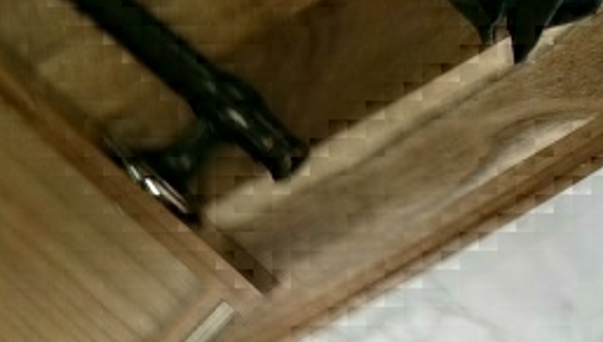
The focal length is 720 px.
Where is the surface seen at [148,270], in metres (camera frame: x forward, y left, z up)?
(0.378, 0.077, -0.051)

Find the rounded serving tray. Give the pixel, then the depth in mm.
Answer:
(564, 106), 395 mm

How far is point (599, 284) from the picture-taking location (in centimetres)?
39.8

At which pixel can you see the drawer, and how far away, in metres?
(36, 291), 0.380 metres

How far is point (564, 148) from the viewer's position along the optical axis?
0.392m

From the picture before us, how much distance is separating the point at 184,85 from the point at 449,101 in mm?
149

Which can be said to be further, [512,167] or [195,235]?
[512,167]

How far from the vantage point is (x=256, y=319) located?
15.27 inches

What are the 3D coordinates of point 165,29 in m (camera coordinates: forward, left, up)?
(0.344, 0.063, 0.066)

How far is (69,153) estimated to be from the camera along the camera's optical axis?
30.2cm

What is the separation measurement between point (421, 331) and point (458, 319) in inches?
0.87

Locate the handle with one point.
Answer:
(130, 24)

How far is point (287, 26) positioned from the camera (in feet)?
1.338

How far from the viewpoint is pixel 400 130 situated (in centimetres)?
39.8

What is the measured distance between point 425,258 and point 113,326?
16.4cm

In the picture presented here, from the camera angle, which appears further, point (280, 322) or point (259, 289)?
point (280, 322)

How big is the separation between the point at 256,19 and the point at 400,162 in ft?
0.372

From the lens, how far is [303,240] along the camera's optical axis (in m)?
0.393

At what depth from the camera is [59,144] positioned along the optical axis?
303mm
